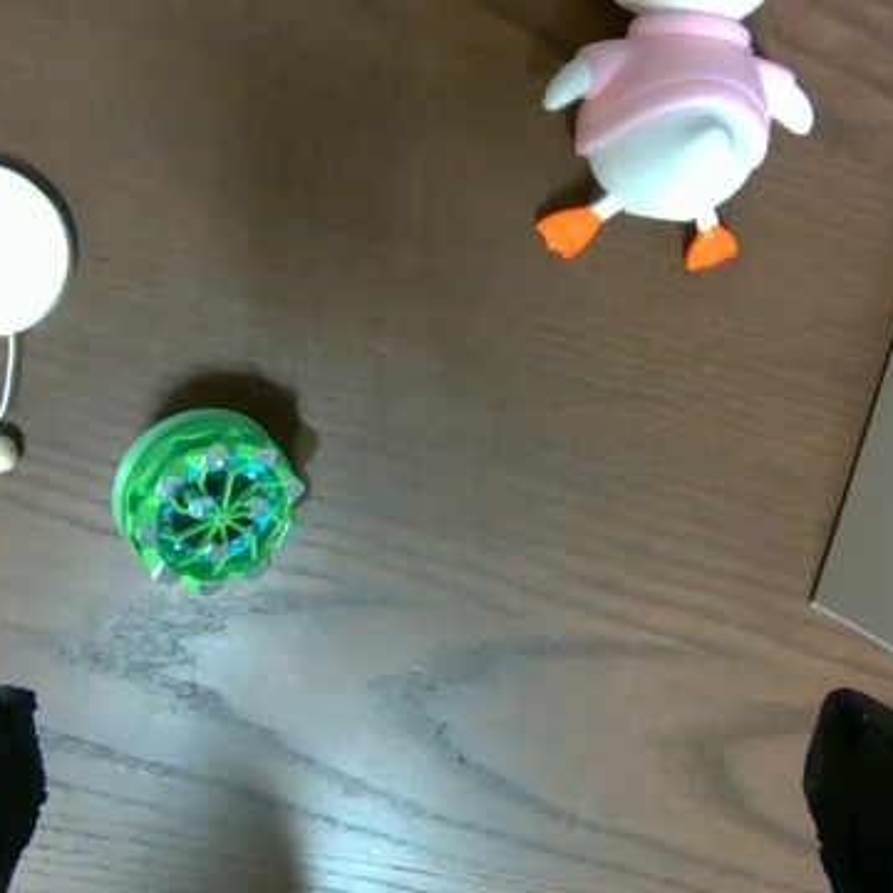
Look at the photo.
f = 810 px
Prompt: If someone slid the green toy at 212,487 over to the pink-and-white toy at 680,90, would it travel up or down in the frame?
Response: up

Prompt: So the gripper opens to 2.3 cm. Is the green toy at 212,487 too wide for it? True or false?
Response: true

Prompt: Keeping the pink-and-white toy at 680,90 where it is, which way must the green toy at 212,487 be moved to reach it, right or left?
Response: right

